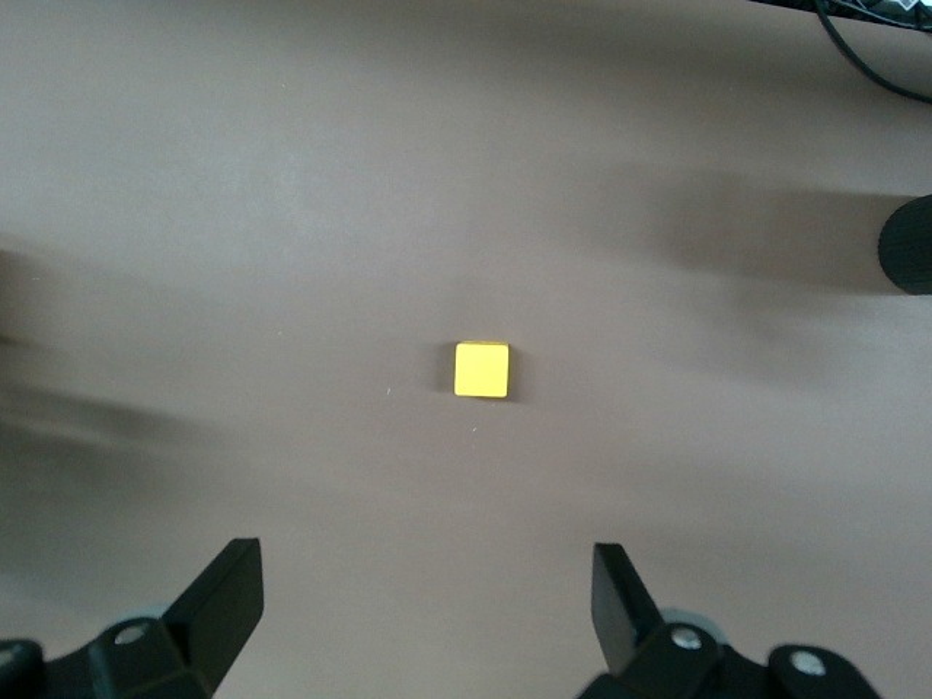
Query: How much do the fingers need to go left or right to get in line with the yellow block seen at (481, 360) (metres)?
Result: Right by 0.025 m.
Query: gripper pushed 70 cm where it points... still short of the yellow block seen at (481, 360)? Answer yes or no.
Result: No.
